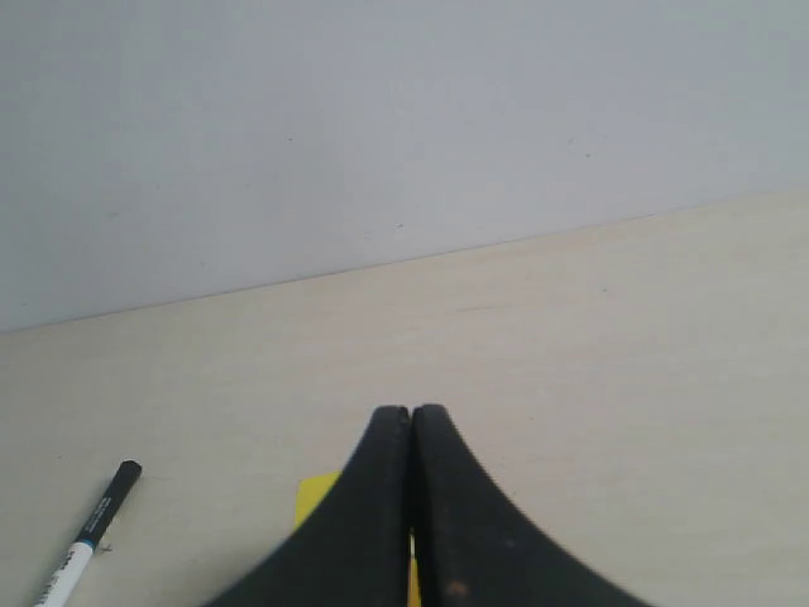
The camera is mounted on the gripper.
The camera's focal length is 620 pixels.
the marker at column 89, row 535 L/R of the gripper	left
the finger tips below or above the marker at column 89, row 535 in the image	above
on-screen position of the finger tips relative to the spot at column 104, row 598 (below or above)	above
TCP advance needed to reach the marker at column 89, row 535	8.4 in
